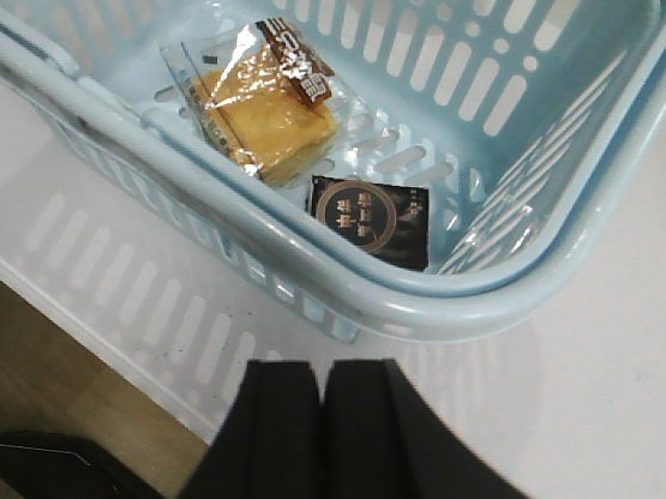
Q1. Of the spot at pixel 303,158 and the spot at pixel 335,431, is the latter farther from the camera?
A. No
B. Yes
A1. A

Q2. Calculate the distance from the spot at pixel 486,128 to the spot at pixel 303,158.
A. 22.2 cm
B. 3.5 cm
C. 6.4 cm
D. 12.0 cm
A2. D

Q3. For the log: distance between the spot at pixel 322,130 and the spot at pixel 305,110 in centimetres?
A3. 1.5 cm

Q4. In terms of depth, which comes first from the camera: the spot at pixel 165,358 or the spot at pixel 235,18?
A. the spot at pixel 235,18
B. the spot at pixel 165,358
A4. B

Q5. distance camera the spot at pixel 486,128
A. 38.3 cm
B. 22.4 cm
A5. A

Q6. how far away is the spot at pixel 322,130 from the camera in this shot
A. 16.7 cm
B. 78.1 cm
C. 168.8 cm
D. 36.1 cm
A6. D

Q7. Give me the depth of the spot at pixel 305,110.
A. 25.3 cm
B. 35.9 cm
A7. B

